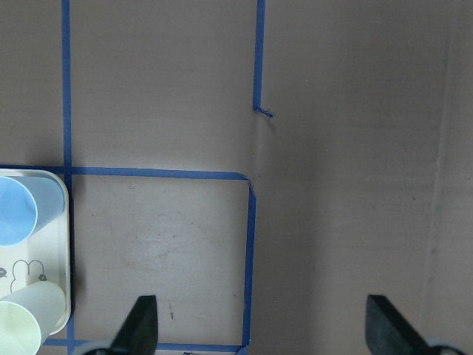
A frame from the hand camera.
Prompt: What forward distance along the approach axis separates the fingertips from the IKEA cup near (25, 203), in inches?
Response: about 11.1 in

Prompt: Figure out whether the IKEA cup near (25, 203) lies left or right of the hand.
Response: left

